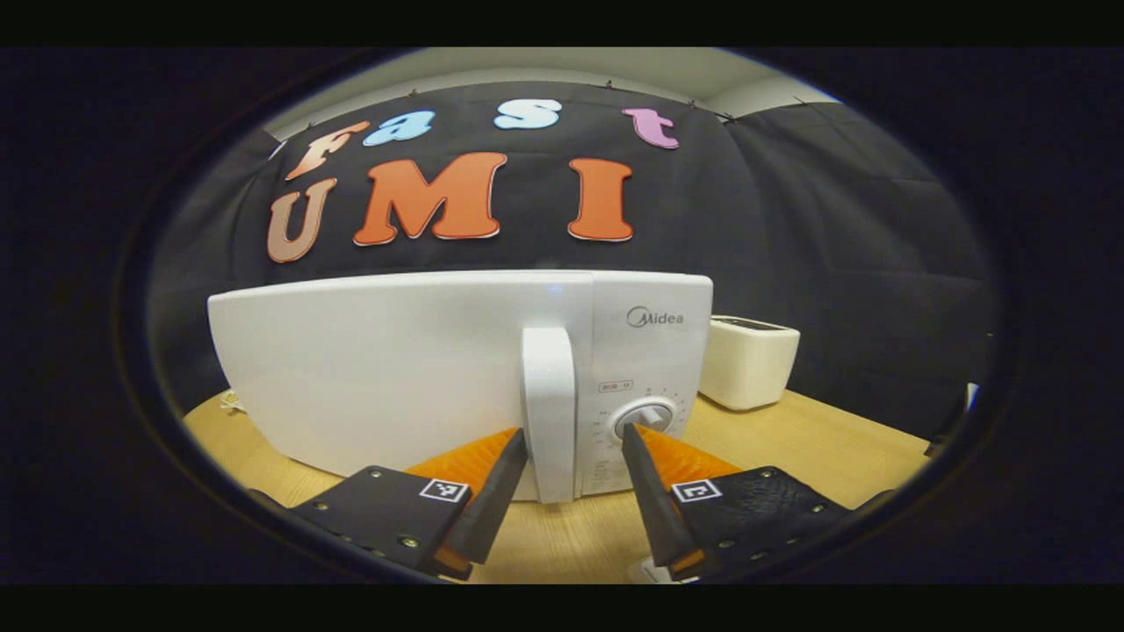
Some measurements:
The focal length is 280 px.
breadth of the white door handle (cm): 2.3
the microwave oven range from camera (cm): 13.0
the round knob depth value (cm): 14.4
